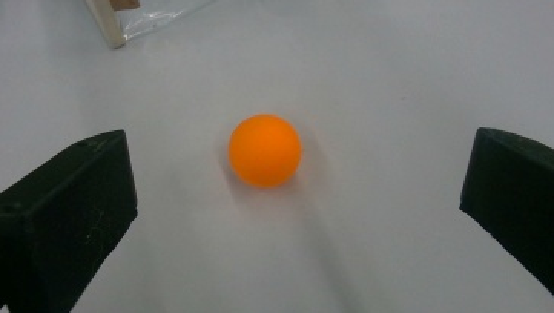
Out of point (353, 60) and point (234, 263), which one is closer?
point (234, 263)

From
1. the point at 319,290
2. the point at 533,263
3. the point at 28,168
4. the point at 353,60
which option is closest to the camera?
the point at 533,263

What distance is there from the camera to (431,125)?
0.216m

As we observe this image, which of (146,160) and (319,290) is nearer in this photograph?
(319,290)

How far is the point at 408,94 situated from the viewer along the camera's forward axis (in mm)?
225

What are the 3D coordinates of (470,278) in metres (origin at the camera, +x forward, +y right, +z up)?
(0.178, 0.102, -0.064)

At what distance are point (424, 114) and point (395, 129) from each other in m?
0.024

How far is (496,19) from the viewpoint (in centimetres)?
25.4

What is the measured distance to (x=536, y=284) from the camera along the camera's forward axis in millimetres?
177

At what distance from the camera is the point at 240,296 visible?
0.569 feet

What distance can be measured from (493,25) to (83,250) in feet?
0.985

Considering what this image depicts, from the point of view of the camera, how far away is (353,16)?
25.4 cm

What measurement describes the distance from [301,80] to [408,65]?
78 millimetres

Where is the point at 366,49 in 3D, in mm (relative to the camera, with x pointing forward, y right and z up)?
(241, 65, 78)

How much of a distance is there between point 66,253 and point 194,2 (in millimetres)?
242

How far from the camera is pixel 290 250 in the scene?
0.183 meters

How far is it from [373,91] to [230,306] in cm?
16.0

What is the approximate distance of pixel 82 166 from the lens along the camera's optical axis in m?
0.068

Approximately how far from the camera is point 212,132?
0.694 feet

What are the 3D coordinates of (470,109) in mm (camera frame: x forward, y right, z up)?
(221, 129, 31)

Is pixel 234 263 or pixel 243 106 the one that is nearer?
pixel 234 263

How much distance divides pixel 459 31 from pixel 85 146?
0.267 metres

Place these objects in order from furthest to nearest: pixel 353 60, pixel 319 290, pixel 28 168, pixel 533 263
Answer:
pixel 353 60 → pixel 28 168 → pixel 319 290 → pixel 533 263
